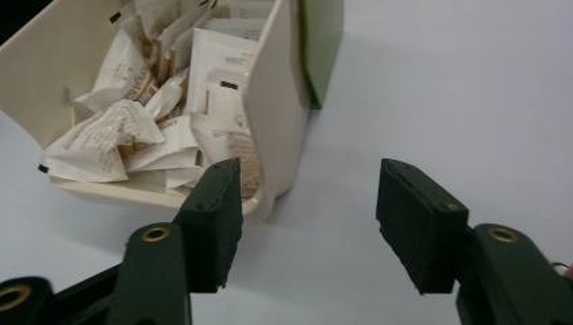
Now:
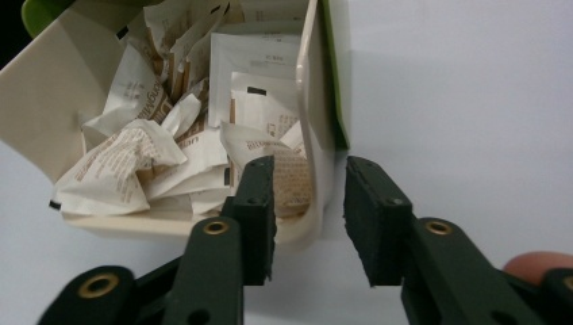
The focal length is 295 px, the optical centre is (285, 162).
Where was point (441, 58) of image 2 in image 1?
[417, 47]
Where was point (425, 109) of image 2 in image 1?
[392, 85]
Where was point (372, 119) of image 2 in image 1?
[347, 89]
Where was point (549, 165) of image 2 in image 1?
[476, 139]
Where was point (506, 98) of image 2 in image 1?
[460, 84]
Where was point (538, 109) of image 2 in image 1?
[483, 96]
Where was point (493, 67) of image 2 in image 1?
[458, 59]
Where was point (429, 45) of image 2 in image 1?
[410, 35]
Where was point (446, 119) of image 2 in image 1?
[407, 95]
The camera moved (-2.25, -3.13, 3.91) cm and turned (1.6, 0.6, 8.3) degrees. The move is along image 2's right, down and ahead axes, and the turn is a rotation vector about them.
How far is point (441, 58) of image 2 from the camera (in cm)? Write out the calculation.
Match in image 1: (417, 47)
Lens distortion: small
With the camera's turn undone = (417, 47) rotated by (-1.6, -0.6, -8.3) degrees = (395, 40)
Shift in x = 395 − 441 = -46 px
Pixels from centre = 395 − 285 = 110 px
Depth = (focal length × move right − pixels from centre × move ahead) ÷ shift = (295 × (-2.25) − 110 × 3.91) ÷ (-46) = (-663.75 − 430.1) ÷ (-46) = -1093.85 ÷ (-46) = 23.8 cm
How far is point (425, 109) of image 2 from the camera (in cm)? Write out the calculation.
Match in image 1: (392, 85)
Lens distortion: small
With the camera's turn undone = (392, 85) rotated by (-1.6, -0.6, -8.3) degrees = (376, 80)
Shift in x = 376 − 425 = -49 px
Pixels from centre = 376 − 285 = 91 px
Depth = (focal length × move right − pixels from centre × move ahead) ÷ shift = (295 × (-2.25) − 91 × 3.91) ÷ (-49) = (-663.75 − 355.81) ÷ (-49) = -1019.56 ÷ (-49) = 20.8 cm
